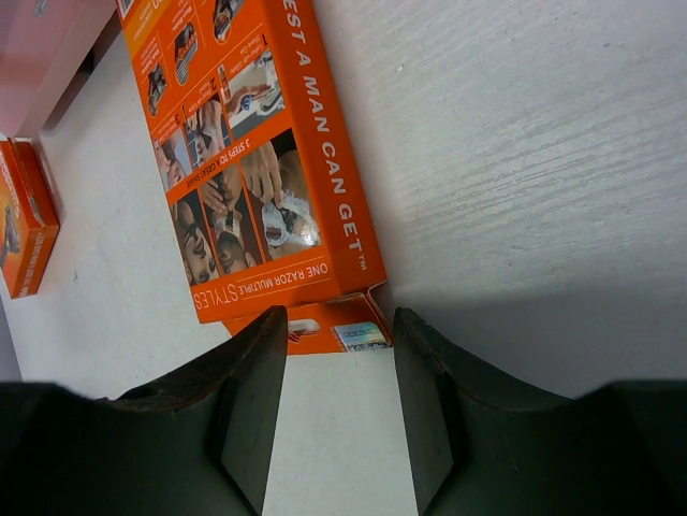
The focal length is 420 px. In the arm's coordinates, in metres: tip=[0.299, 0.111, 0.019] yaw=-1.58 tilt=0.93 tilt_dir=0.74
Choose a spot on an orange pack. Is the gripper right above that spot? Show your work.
Orange pack: at (249, 139)
Going straight down, the gripper lands at: (339, 307)
Offset right in the picture ≈ -0.033 m
Offset up in the picture ≈ 0.059 m
Picture right, in the arm's axes = (cos(yaw), sin(yaw)) = (cos(-1.58), sin(-1.58)) = (-0.009, -1.000)
Picture up, in the arm's axes = (-sin(yaw), cos(yaw)) = (1.000, -0.009)
Move = offset right × picture right + offset up × picture up = -0.033 × (-0.009, -1.000) + 0.059 × (1.000, -0.009) = (0.059, 0.032) m
Goal = tip + move = (0.299, 0.111) + (0.059, 0.032) = (0.358, 0.143) m
Length of the move = √(0.059² + 0.032²) = 0.067 m
Lined up (within 0.02 m)? 0.067 ≥ 0.02, so no
